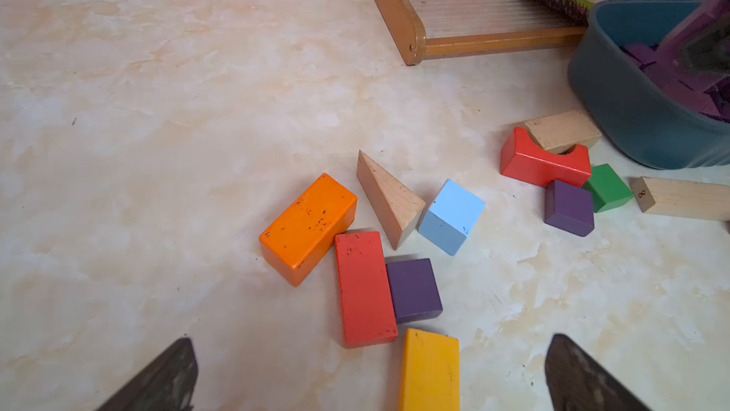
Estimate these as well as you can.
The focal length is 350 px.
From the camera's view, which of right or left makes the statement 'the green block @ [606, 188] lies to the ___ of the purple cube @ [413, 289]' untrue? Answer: left
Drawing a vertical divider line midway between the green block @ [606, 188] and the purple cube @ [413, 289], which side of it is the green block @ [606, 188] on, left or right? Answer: right
